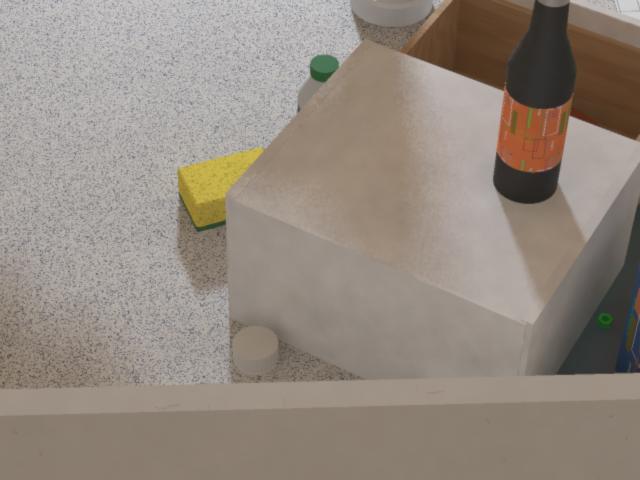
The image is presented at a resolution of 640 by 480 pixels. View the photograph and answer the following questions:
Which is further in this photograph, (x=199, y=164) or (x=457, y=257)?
(x=199, y=164)

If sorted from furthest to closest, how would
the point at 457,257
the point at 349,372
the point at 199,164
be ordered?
the point at 199,164, the point at 349,372, the point at 457,257

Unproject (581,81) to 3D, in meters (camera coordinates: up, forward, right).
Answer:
(0.173, 1.790, 0.285)

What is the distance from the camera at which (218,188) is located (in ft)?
5.56

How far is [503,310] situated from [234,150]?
48.3cm

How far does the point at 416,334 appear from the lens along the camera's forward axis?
58.59 inches

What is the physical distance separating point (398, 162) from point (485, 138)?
91 millimetres

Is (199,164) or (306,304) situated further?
(199,164)

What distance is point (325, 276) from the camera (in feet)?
4.93

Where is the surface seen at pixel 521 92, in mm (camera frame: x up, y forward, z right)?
(127, 1420, 174)

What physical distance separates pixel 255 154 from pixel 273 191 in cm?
22.7

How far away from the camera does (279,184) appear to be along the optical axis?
151.8 cm

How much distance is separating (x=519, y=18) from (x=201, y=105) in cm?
36.6

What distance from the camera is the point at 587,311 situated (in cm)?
160.3

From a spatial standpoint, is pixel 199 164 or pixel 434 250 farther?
pixel 199 164

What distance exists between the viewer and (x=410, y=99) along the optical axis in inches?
63.23

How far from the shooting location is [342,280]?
1494mm

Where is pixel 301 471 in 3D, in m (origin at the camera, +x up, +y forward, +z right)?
(-0.143, 1.014, -0.011)

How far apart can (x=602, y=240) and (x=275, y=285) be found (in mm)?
309

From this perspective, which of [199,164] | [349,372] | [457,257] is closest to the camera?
[457,257]

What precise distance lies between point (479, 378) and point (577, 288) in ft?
1.80

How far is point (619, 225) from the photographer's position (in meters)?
1.58

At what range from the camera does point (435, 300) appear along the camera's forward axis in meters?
1.44
